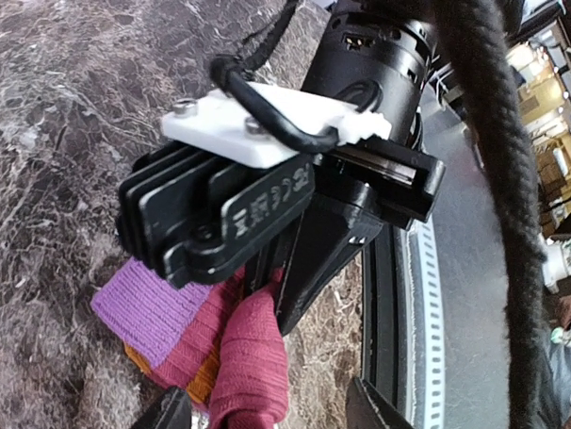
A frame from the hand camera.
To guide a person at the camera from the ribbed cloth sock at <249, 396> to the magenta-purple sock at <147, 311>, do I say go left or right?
Left.

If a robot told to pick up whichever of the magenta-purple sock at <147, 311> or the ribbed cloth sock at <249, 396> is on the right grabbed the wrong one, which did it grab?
The magenta-purple sock.

